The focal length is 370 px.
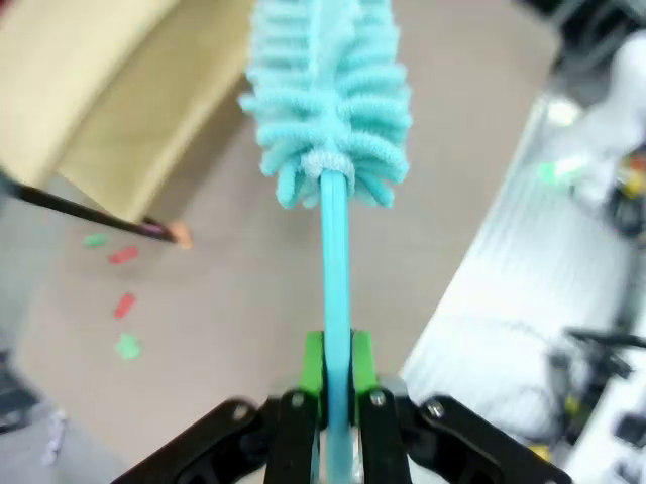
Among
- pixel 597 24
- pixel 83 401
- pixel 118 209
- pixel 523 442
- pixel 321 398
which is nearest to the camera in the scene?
pixel 321 398

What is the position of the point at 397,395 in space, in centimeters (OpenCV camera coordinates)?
(2.2, 4.7, 11.0)

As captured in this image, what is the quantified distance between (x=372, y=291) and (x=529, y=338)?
42.4 cm

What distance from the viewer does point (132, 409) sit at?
1.645ft

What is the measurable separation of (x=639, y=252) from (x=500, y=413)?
22.45 inches

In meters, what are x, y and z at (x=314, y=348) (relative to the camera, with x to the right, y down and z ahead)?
(-0.005, 0.036, 0.129)

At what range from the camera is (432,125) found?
569mm

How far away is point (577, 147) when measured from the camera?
2.069 ft

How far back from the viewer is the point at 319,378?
0.117 m

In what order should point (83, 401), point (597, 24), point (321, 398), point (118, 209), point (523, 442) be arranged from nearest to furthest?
point (321, 398), point (118, 209), point (83, 401), point (523, 442), point (597, 24)

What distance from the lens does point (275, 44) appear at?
0.139 meters

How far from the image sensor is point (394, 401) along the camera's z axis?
10.5 cm

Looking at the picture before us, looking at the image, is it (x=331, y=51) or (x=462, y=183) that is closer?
(x=331, y=51)

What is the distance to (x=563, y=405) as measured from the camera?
658mm

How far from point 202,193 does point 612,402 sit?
93.6 cm

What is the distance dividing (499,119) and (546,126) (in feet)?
0.912

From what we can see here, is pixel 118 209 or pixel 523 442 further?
pixel 523 442

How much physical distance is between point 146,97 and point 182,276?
26.7 centimetres

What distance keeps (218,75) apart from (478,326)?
0.645 metres

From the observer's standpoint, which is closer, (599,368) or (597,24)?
(599,368)

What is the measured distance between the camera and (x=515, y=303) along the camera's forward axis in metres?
0.702

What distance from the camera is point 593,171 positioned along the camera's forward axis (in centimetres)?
65.0

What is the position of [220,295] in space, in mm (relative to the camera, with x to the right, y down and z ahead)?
(-158, 70, 524)
